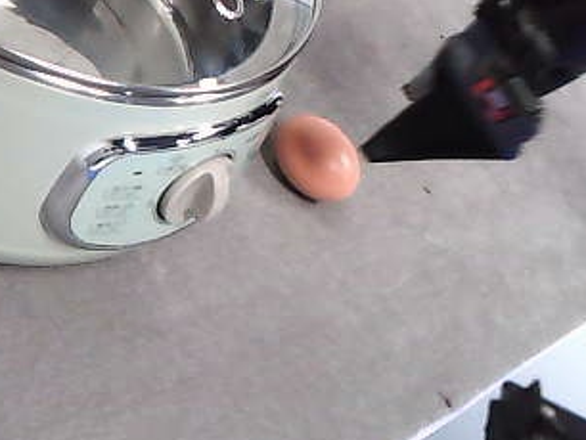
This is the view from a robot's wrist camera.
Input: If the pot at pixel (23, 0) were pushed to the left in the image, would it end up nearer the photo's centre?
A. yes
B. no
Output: B. no
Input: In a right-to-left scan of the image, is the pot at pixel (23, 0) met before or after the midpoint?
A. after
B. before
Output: A. after
